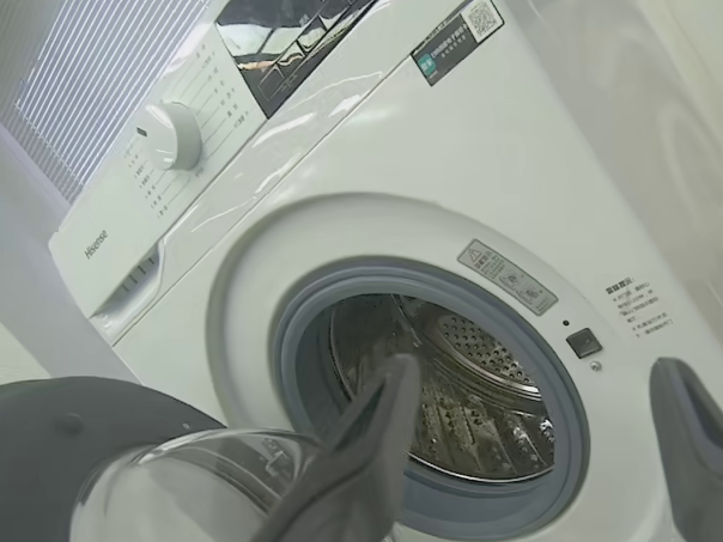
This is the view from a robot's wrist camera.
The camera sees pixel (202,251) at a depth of 613mm.
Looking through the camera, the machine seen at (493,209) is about 418mm away.
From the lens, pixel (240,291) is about 629mm away.
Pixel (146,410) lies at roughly 558mm from the camera.
